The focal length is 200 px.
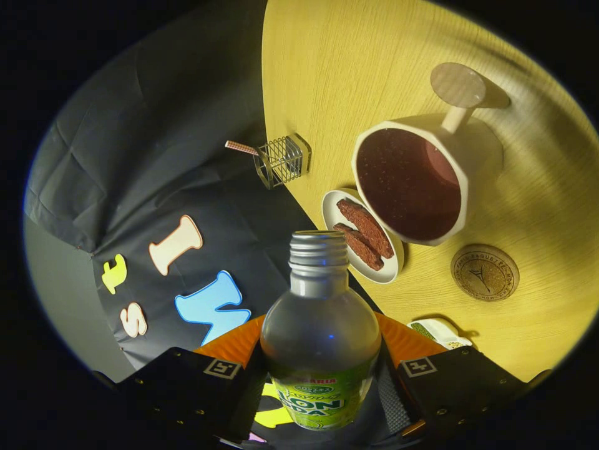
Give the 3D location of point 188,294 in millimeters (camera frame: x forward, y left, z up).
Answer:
(610, 399, -270)

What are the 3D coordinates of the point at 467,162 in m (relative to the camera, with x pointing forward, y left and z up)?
(0.061, -0.070, 0.032)

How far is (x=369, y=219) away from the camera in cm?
27.5

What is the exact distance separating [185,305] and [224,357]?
68.0 centimetres

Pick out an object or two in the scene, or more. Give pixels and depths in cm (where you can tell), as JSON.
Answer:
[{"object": "counter", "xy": [353, 69]}, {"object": "bottle", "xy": [320, 325], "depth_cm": 8.1}, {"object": "round coaster", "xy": [485, 273], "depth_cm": 13.9}, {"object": "cup", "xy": [416, 181]}]

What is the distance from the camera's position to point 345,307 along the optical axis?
0.088 m

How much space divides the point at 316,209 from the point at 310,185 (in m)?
0.077

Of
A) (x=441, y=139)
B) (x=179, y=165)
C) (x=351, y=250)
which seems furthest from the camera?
(x=179, y=165)

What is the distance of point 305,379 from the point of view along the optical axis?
0.239 ft

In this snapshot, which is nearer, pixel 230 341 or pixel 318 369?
pixel 318 369

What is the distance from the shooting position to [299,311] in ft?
0.288

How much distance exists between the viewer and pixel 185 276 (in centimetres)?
64.1

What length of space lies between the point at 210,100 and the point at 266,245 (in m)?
0.657

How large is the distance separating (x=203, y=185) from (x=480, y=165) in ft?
3.019

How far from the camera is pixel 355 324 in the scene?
83mm

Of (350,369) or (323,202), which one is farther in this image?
(323,202)

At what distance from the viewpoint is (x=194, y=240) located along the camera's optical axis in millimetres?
700

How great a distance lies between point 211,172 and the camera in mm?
845
